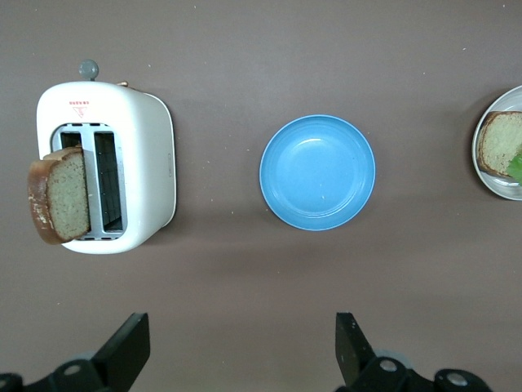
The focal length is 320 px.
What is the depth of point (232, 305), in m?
0.60
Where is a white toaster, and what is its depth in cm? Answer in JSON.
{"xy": [120, 124], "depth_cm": 38.6}
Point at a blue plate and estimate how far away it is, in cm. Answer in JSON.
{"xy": [318, 163], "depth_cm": 55.1}
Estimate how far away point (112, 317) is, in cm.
60.5
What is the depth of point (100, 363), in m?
0.11
